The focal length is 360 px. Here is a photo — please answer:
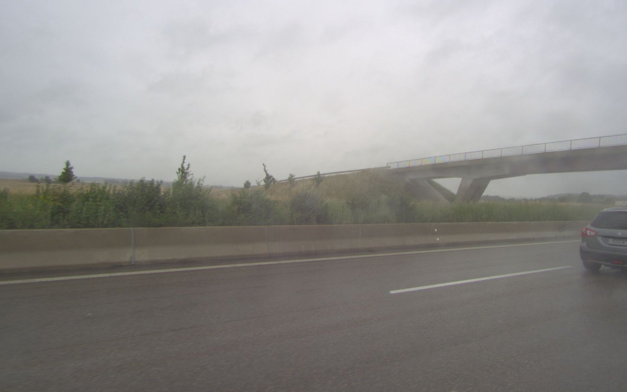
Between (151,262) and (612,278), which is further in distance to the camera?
(151,262)

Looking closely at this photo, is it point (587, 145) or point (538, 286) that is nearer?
point (538, 286)

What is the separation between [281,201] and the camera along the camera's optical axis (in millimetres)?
12030

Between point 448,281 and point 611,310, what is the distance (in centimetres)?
291

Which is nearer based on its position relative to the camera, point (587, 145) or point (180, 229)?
point (180, 229)

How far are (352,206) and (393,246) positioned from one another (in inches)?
77.3

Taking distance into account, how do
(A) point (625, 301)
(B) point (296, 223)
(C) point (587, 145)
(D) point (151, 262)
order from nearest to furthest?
(A) point (625, 301)
(D) point (151, 262)
(B) point (296, 223)
(C) point (587, 145)

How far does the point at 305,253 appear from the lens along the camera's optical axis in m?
10.9

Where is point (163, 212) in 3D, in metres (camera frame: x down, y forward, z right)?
(0.40, 9.16, -3.91)

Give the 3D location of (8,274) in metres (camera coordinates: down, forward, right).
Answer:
(1.55, 7.18, -6.32)

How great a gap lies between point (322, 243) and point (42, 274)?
717cm

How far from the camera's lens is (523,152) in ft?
140

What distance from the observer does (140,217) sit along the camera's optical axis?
8729 millimetres

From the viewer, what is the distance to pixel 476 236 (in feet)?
50.4

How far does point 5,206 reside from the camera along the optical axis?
7.59 m

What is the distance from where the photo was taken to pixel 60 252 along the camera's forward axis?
7682 millimetres

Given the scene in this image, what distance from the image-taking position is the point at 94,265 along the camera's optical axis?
8.06 m

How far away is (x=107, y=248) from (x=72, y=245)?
2.31ft

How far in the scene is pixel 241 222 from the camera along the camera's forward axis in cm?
1019

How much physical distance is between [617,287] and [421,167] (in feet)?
169

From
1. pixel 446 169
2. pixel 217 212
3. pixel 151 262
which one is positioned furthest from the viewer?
pixel 446 169

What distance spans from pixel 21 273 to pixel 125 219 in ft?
7.49

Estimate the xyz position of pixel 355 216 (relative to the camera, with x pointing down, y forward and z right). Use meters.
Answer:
(0.71, 12.67, 1.46)
